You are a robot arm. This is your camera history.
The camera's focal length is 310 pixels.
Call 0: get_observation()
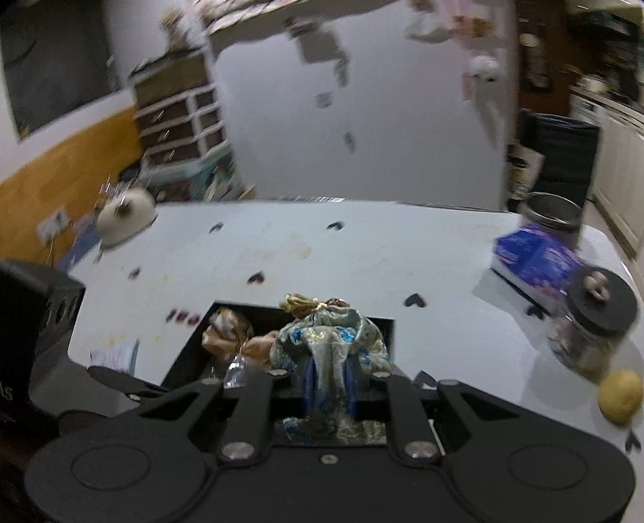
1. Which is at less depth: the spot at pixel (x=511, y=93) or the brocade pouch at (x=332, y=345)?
the brocade pouch at (x=332, y=345)
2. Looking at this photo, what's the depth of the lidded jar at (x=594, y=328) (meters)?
0.213 m
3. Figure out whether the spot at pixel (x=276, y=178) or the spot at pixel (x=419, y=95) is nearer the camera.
the spot at pixel (x=419, y=95)
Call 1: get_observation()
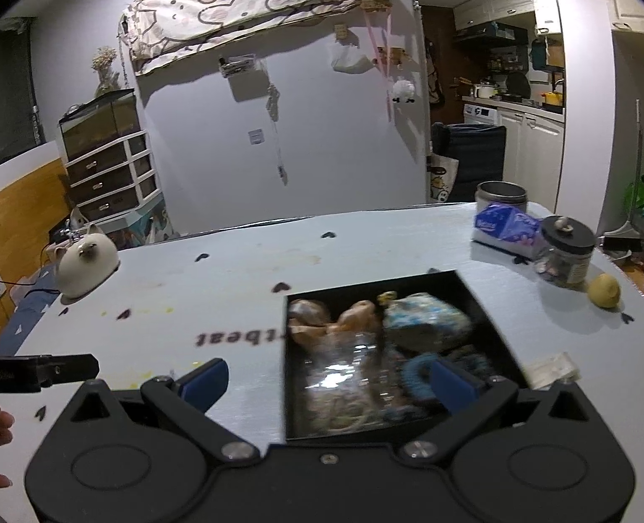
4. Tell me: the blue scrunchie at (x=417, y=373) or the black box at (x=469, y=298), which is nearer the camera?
the blue scrunchie
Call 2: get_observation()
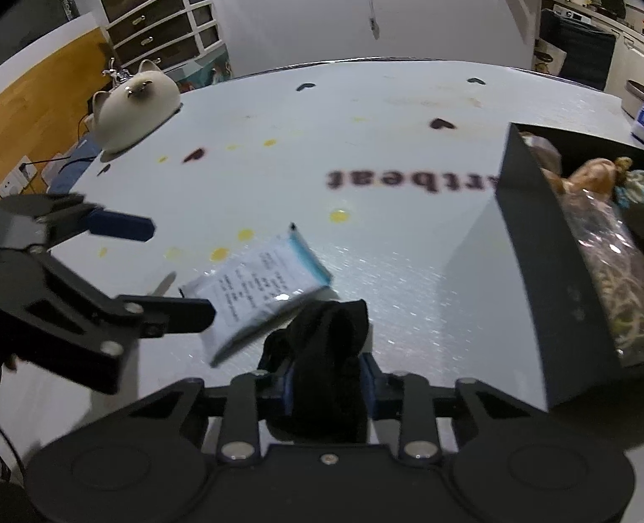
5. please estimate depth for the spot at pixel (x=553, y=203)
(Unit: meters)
0.134 m
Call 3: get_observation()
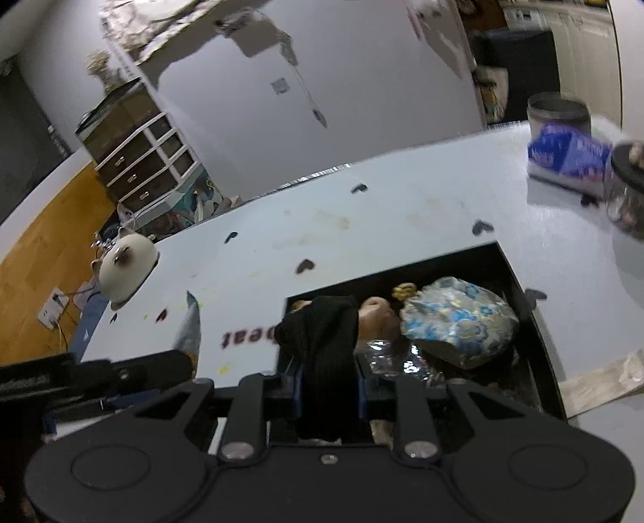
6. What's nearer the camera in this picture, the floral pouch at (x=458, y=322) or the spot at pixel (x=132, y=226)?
the floral pouch at (x=458, y=322)
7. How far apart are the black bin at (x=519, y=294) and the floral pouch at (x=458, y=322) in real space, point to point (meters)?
0.057 m
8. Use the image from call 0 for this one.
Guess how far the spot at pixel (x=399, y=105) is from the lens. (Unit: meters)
1.012 m
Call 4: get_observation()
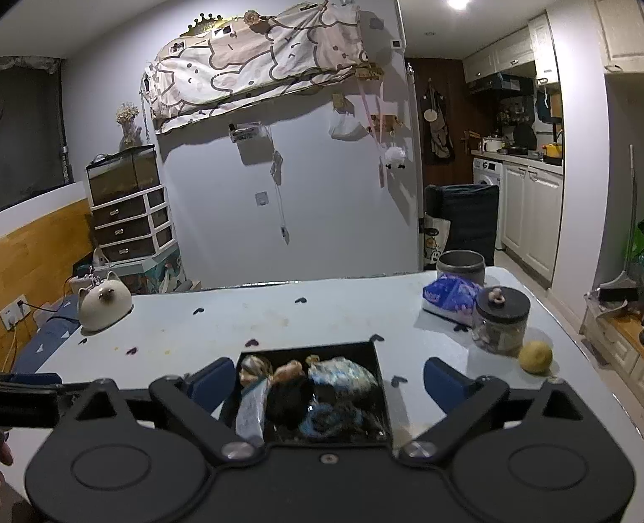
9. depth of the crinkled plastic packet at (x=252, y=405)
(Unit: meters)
0.346 m
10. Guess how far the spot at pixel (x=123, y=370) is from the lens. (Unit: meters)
0.533 m
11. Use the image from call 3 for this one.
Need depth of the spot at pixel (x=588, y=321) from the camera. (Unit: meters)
0.205 m
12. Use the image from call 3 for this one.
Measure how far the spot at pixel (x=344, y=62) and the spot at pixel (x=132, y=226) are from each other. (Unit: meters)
1.064 m
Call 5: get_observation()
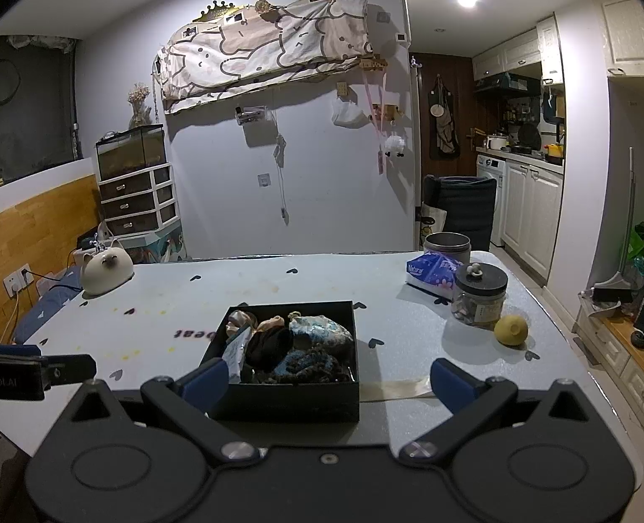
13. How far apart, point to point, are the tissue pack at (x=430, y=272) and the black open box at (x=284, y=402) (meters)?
0.400 m
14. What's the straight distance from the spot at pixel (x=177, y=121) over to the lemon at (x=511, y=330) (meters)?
1.566 m
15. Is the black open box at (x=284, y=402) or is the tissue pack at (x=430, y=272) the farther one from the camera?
the tissue pack
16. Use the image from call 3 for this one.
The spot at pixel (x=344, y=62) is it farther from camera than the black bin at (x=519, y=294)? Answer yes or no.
yes
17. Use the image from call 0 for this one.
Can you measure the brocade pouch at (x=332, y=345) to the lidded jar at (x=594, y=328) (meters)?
0.279 m
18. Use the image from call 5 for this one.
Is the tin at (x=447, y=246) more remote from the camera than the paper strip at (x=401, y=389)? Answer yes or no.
yes
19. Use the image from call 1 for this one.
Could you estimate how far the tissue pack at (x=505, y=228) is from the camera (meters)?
0.467 m
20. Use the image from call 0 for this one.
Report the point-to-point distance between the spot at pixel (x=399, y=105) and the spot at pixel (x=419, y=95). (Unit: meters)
0.083 m
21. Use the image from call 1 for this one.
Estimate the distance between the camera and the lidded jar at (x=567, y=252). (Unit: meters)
0.354 m
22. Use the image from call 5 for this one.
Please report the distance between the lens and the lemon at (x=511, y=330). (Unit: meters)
0.424 m
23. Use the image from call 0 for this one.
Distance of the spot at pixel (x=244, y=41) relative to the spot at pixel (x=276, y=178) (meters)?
0.653 m
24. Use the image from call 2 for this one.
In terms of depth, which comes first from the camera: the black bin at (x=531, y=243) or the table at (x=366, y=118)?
the black bin
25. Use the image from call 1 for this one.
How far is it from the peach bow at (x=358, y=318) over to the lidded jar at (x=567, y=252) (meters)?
0.333 m
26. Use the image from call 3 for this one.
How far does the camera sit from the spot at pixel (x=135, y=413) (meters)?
0.062 m
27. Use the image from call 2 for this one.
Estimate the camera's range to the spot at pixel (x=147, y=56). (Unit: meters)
0.793 m
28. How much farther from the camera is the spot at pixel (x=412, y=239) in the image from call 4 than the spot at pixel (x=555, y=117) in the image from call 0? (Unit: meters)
0.516 m
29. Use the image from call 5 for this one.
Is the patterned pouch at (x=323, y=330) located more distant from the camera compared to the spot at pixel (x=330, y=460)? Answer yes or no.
yes
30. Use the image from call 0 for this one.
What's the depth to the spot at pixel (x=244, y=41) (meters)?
1.014 m
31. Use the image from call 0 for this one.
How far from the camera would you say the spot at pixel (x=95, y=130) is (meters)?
1.140 m
